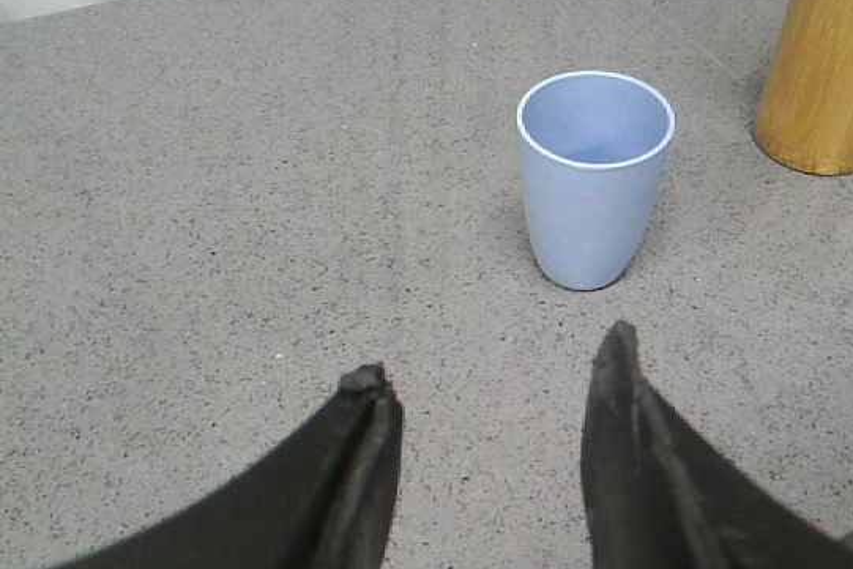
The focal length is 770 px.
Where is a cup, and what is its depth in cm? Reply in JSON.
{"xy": [596, 130], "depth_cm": 42.9}
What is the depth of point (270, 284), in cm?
44.8
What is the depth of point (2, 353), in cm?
41.5
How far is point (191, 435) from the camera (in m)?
0.380
